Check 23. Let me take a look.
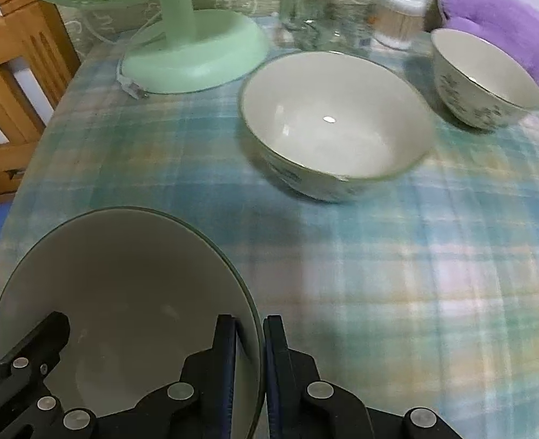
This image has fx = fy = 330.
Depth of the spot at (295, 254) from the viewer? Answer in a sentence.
From the lens, the spot at (295, 254) is about 220 mm away.
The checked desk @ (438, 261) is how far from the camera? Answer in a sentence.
The checked desk @ (438, 261) sits 218 mm from the camera.
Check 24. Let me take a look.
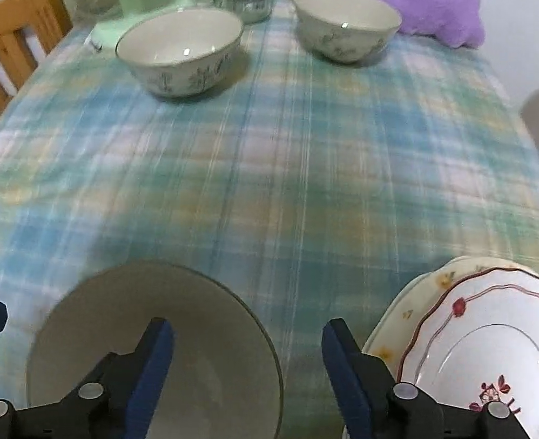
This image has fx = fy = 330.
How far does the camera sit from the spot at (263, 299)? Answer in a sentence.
The spot at (263, 299) is at a depth of 220 mm.
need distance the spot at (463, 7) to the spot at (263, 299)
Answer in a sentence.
Measured in 3D, the distance from the spot at (463, 7) to the spot at (263, 299) is 509 mm.
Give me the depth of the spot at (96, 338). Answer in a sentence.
From the lens, the spot at (96, 338) is about 140 mm away.
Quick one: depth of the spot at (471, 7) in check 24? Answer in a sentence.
The camera depth at the spot at (471, 7) in check 24 is 370 mm.
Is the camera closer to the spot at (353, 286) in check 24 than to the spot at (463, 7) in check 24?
yes
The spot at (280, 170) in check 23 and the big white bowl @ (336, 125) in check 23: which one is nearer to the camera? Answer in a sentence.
Between the spot at (280, 170) in check 23 and the big white bowl @ (336, 125) in check 23, the lens is nearest to the spot at (280, 170) in check 23.
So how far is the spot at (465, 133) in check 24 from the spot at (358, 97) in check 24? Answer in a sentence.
The real-world distance between the spot at (465, 133) in check 24 and the spot at (358, 97) in check 24 is approximately 126 mm.
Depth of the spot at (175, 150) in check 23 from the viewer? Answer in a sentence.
Measured from the camera, the spot at (175, 150) in check 23 is 268 mm away.
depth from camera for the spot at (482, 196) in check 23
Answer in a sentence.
From the look of it, the spot at (482, 196) in check 23 is 249 mm from the camera.
